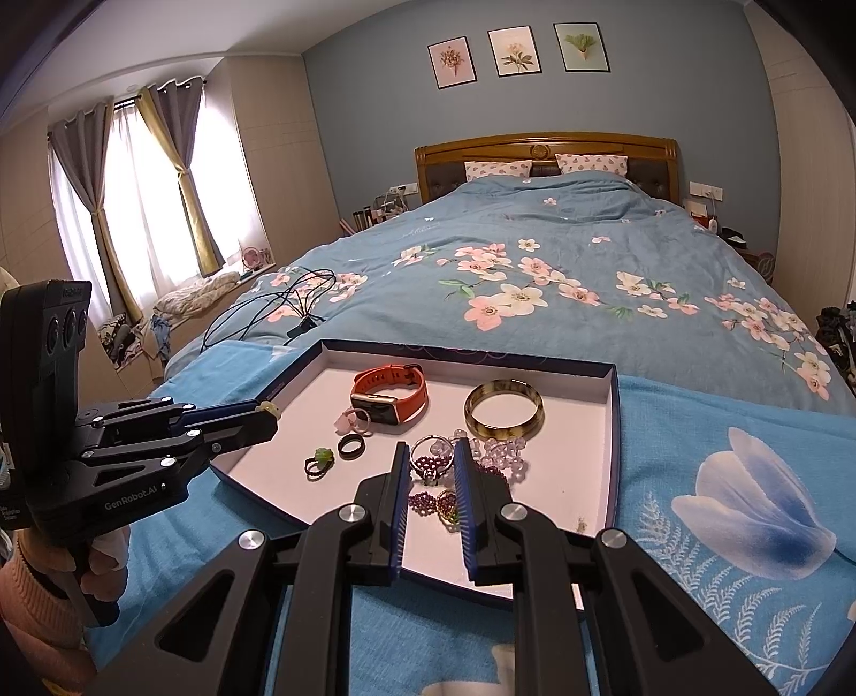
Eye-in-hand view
Width of the orange watch greater than 10 cm? Nope.
Report the depth value at the headboard. Measure in cm. Roughly is fine. Number only. 131
Depth estimate for the orange watch, please. Measure in cm. Roughly is fine. Number only. 26
